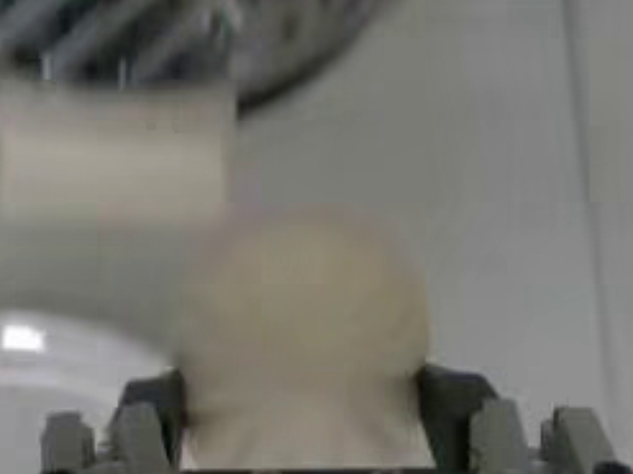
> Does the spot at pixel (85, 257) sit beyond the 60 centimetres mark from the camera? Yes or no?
No
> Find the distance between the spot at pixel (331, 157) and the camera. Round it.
The distance from the camera to the spot at pixel (331, 157) is 51 centimetres.
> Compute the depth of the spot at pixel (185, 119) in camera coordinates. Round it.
The camera's distance to the spot at pixel (185, 119) comes out to 29 centimetres.
